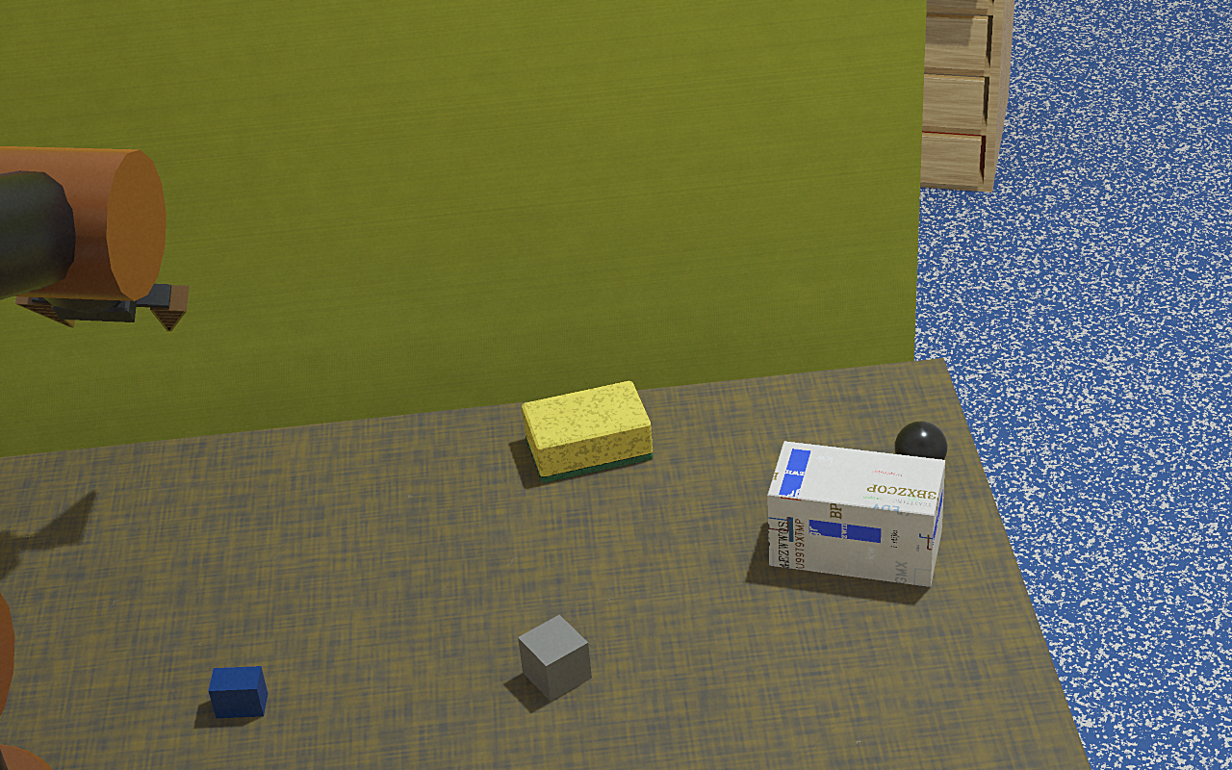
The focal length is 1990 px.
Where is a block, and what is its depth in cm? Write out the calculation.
Location: (238, 692)
Edge pixels: (209, 693), (266, 691)
Size in pixels = √((266 - 209)² + (693 - 691)²) = 57 px
Real size ≈ 4.1 cm
Distance = focal length × real size / size in pixels = 1990 × 4.1 / 57 = 143.1 cm
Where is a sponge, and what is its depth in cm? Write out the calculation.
Location: (587, 431)
Edge pixels: (528, 444), (648, 418)
Size in pixels = √((648 - 528)² + (444 - 418)²) = 123 px
Real size ≈ 10.2 cm
Distance = focal length × real size / size in pixels = 1990 × 10.2 / 123 = 165.0 cm
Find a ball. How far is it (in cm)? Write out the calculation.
Location: (921, 441)
Edge pixels: (897, 436), (946, 442)
Size in pixels = √((946 - 897)² + (442 - 436)²) = 49 px
Real size ≈ 3.9 cm
Distance = focal length × real size / size in pixels = 1990 × 3.9 / 49 = 158.4 cm
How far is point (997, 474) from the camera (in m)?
2.723
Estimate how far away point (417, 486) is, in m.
1.655
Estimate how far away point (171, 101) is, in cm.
170.5
